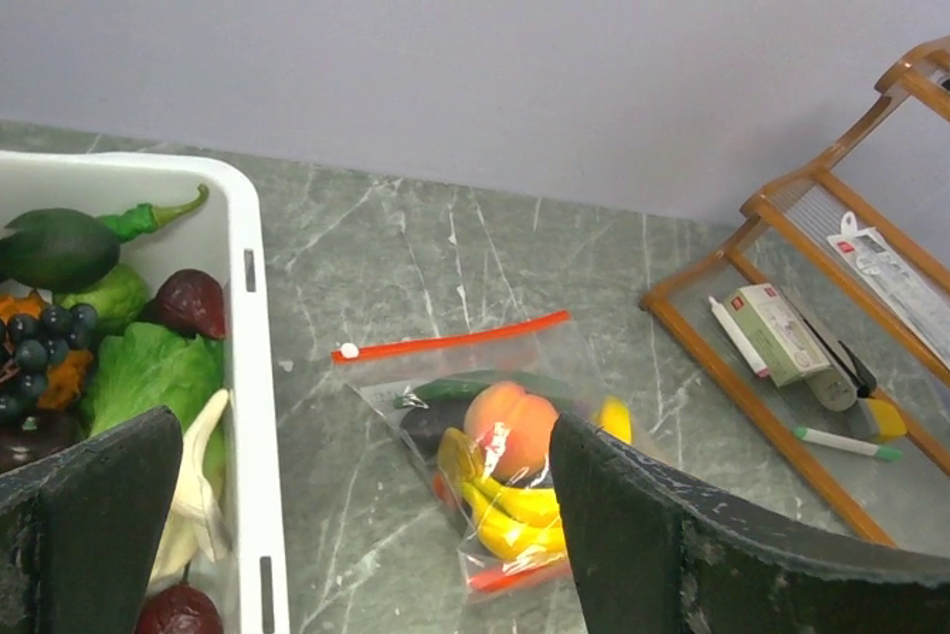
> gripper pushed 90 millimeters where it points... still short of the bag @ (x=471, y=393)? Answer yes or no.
Yes
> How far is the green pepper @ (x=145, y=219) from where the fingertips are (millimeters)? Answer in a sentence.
Right now, the green pepper @ (x=145, y=219) is 369 millimeters from the gripper tips.
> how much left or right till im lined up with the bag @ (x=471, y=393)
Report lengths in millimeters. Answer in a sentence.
The TCP must translate sideways to align with the bag @ (x=471, y=393), by 72 millimeters right.
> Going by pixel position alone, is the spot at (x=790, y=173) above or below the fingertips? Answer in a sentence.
The spot at (x=790, y=173) appears above the fingertips in the picture.
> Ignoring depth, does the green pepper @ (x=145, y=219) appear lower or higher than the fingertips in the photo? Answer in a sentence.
In the photo, the green pepper @ (x=145, y=219) appears higher than the fingertips.
